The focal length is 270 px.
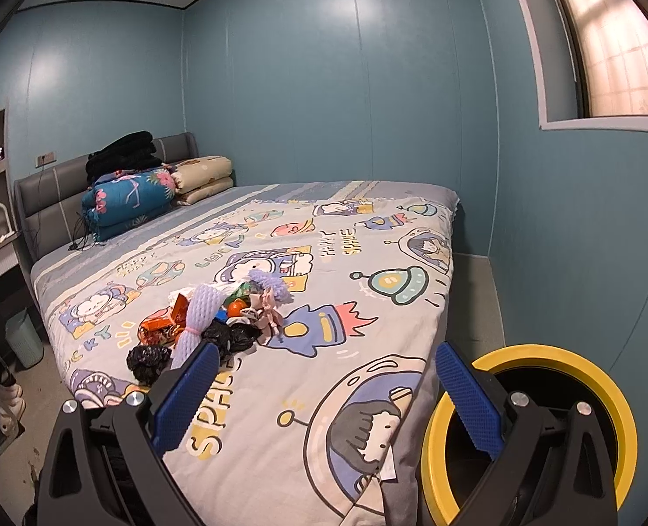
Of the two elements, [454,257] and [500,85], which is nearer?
[500,85]

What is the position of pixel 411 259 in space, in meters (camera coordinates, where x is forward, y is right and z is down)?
(0.653, 0.221, -0.010)

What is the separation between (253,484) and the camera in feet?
0.676

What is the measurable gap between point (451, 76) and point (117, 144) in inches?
86.78

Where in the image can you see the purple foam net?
(197, 321)

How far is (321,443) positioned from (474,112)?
179.6cm

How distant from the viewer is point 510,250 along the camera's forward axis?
108.1 cm

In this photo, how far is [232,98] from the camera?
1932mm

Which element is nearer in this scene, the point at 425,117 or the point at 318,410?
the point at 318,410

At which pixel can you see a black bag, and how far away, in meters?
[147,363], 0.322 meters

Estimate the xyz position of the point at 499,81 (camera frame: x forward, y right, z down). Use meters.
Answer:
(1.059, 1.030, -1.084)

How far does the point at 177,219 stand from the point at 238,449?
4.740 feet

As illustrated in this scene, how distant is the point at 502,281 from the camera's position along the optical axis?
1167mm

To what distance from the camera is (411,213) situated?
98.0 cm

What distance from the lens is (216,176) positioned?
1.992 m

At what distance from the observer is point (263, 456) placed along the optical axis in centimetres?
23.8

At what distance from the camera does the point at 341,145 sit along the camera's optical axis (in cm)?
176.3

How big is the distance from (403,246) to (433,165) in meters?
1.127

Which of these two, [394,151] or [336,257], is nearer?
[336,257]

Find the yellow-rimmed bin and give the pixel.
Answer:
(608, 400)
